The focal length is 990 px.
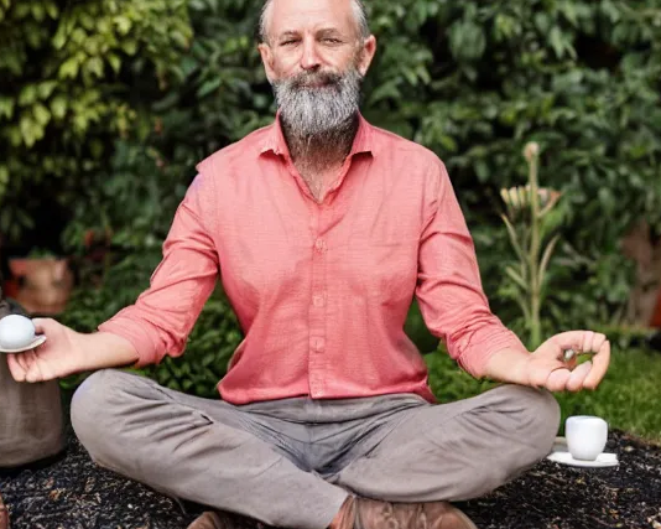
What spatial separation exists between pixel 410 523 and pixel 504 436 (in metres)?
0.30

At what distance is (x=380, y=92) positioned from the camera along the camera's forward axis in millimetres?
4847

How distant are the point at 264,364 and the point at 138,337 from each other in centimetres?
38

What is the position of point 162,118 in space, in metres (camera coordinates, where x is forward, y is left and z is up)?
(5.03, 0.85, 0.74)

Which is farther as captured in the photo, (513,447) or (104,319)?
(104,319)

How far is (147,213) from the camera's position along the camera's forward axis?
5.10 metres

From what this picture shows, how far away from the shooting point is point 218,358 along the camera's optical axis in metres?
3.73

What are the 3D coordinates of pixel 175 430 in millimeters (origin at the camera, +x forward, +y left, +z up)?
(2362, 373, -398)

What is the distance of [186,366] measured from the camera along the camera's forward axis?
3.65 meters

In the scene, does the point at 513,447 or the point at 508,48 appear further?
the point at 508,48

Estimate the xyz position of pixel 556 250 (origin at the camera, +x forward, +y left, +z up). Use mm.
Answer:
(5155, -1176, 71)

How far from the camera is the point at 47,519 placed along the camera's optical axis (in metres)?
2.63

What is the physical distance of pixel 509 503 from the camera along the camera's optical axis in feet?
9.14

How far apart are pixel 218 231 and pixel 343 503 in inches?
32.9

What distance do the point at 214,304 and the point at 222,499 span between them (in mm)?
1711

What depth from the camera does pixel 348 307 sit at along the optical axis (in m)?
2.68

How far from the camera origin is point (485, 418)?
2.38 m

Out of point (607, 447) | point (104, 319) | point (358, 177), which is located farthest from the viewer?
point (104, 319)

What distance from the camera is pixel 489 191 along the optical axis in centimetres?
514

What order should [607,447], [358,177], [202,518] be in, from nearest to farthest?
1. [202,518]
2. [358,177]
3. [607,447]

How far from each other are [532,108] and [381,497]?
9.89 feet

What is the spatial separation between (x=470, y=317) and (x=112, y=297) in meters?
2.74

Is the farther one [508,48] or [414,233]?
[508,48]
